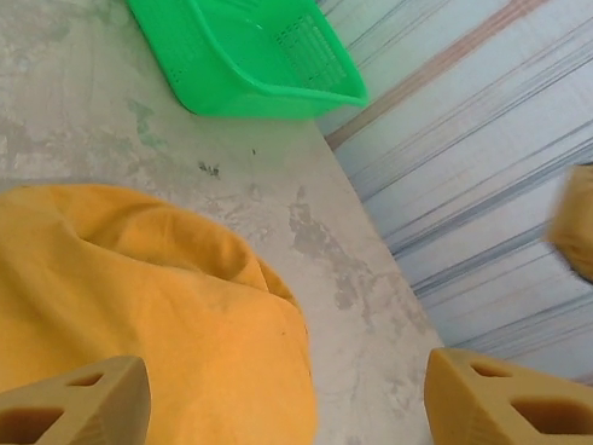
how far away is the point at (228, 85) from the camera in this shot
Approx. 46.8 centimetres
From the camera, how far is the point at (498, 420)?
Approx. 6.7 centimetres
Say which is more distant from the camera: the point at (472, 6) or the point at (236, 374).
The point at (472, 6)
